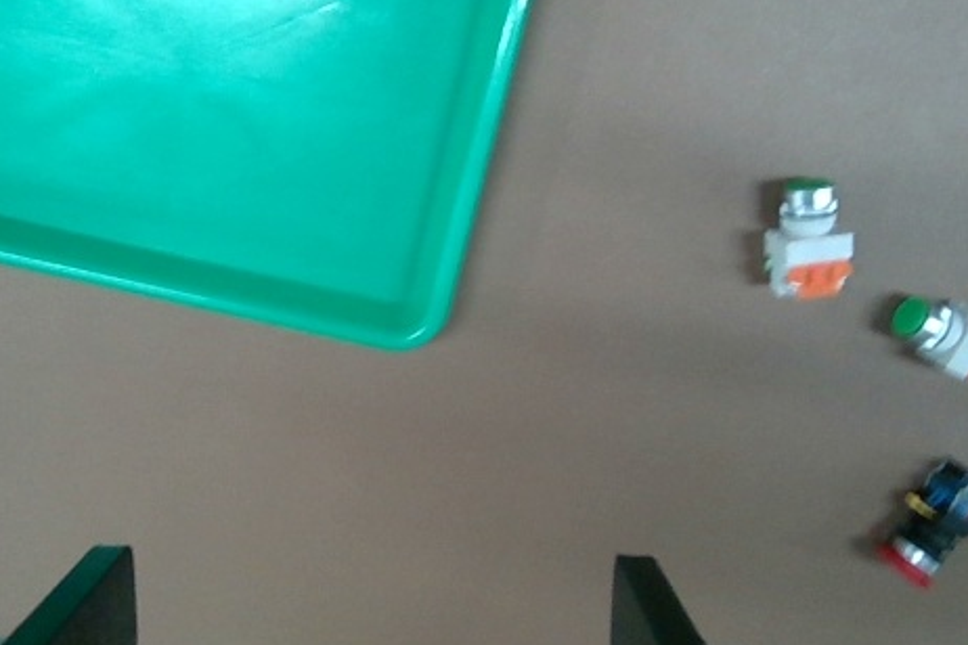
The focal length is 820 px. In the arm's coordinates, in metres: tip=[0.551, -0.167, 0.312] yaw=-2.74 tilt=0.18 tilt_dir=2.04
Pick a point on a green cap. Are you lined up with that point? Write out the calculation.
Green cap: pixel (914, 310)
Spot straight below the gripper: (399, 258)
Error right in the image ≈ 0.299 m
Error up in the image ≈ -0.036 m
Image right, in the arm's axes = (cos(yaw), sin(yaw)) = (cos(-2.74), sin(-2.74)) = (-0.920, -0.391)
Image up, in the arm's axes = (-sin(yaw), cos(yaw)) = (0.391, -0.920)
Move = error right × image right + error up × image up = 0.299 × (-0.920, -0.391) + (-0.036) × (0.391, -0.920) = (-0.289, -0.084) m
Goal = tip + move = (0.551, -0.167) + (-0.289, -0.084) = (0.262, -0.251) m
Distance to move = √((-0.289)² + (-0.084)²) = 0.301 m
Lined up (within 0.02 m)? 0.301 ≥ 0.02, so no
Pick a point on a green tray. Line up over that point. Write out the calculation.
Green tray: pixel (179, 45)
Spot straight below the gripper: (399, 258)
Error right in the image ≈ -0.115 m
Error up in the image ≈ 0.121 m
Image right, in the arm's axes = (cos(yaw), sin(yaw)) = (cos(-2.74), sin(-2.74)) = (-0.920, -0.391)
Image up, in the arm's axes = (-sin(yaw), cos(yaw)) = (0.391, -0.920)
Move = error right × image right + error up × image up = -0.115 × (-0.920, -0.391) + 0.121 × (0.391, -0.920) = (0.153, -0.066) m
Goal = tip + move = (0.551, -0.167) + (0.153, -0.066) = (0.704, -0.233) m
Distance to move = √(0.153² + (-0.066)²) = 0.167 m
Already lined up (within 0.02 m)? 0.167 ≥ 0.02, so no
